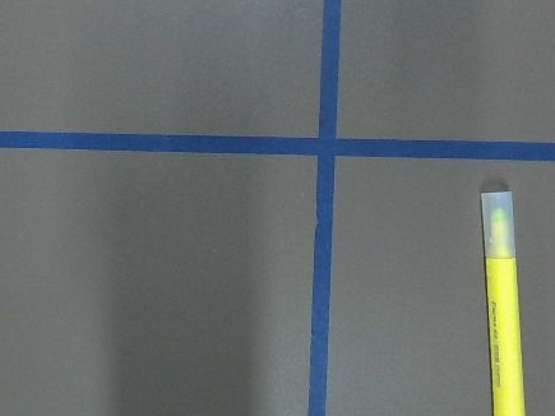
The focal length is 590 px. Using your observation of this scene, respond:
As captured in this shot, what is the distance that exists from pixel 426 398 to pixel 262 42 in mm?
225

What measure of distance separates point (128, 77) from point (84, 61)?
29mm

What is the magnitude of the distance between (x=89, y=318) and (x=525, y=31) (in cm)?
30.0

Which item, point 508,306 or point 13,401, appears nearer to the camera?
point 508,306

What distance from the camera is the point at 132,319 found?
350 mm

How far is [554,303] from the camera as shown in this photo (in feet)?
1.104

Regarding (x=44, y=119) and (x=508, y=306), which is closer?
(x=508, y=306)

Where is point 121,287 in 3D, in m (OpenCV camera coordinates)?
(-0.094, 0.048, 0.350)

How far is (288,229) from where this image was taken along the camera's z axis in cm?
34.4

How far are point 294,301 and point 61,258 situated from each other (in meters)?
0.143

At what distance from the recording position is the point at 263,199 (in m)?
0.344

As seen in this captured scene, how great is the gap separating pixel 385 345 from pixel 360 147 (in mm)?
114

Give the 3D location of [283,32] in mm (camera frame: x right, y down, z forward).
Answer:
(4, -102, 342)

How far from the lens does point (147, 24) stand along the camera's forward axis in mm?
346

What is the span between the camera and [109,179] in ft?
1.145

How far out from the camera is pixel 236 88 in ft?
1.129

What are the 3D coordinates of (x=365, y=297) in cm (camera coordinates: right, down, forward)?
(5.0, 5.2, 34.2)

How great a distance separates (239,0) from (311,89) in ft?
0.222

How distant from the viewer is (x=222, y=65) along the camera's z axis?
34.4 cm

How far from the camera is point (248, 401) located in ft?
1.137

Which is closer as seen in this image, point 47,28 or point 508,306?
point 508,306
